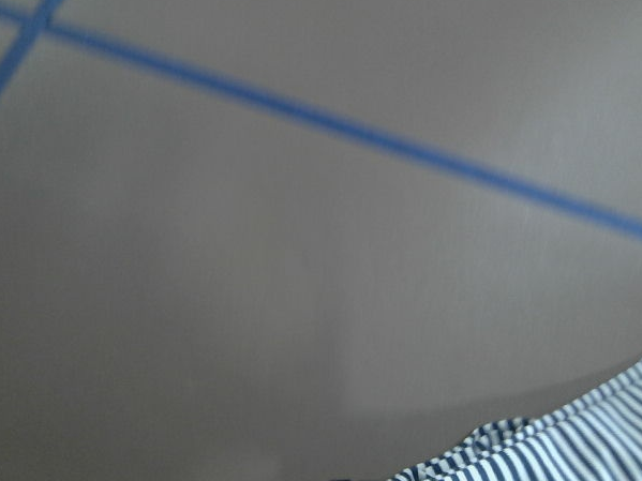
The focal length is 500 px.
Point (532, 284) appears at a camera distance of twelve inches.
Comparing how far point (592, 247) and point (98, 348) are from the camera, the nearer is point (98, 348).
Relative to the camera, point (35, 90) sits at a depth of twelve inches.
A string stretched from point (56, 389) to point (561, 344) would measure ten inches.
Point (561, 344) is at a depth of eleven inches.
The camera depth at point (56, 389) is nine inches.
Point (312, 306) lies at roughly eleven inches from the camera.
